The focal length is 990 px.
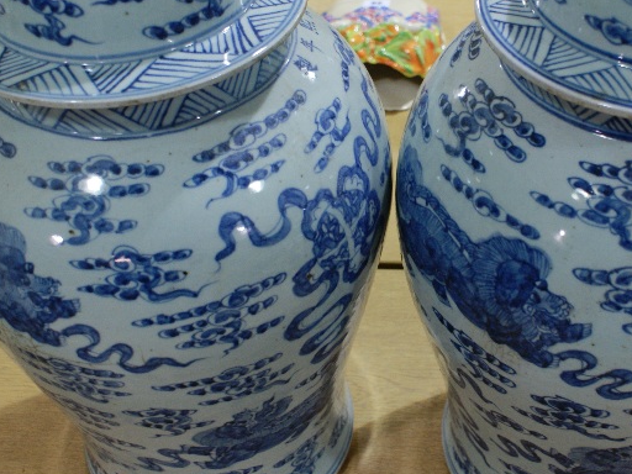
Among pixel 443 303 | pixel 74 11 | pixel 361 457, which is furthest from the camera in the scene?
pixel 361 457

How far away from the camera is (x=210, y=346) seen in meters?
0.84

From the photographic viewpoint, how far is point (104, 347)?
83cm

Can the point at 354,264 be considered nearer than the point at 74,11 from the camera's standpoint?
No

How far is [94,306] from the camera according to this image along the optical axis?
81cm

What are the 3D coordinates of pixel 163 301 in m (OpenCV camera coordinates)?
(-0.12, 0.05, 0.80)

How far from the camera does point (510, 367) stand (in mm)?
848

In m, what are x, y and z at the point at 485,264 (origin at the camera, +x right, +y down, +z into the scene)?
(0.14, 0.02, 0.79)

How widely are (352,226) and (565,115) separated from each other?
213 mm

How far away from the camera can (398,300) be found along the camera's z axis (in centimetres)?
138

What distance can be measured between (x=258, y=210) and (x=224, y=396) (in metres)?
0.21

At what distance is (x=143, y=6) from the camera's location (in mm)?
734

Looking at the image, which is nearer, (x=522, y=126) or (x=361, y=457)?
(x=522, y=126)

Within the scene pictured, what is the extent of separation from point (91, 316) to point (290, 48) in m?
0.28

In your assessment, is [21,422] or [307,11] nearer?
[307,11]

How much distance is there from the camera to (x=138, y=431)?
97 centimetres

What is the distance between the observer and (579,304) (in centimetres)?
76

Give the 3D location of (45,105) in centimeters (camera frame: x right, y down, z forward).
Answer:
(-20, -10, 74)

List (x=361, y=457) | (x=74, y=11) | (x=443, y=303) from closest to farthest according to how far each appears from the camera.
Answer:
1. (x=74, y=11)
2. (x=443, y=303)
3. (x=361, y=457)

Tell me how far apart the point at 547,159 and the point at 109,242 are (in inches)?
13.5

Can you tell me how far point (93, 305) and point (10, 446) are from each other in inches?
20.0

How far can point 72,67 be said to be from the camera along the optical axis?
2.45ft

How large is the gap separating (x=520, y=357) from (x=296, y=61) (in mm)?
313
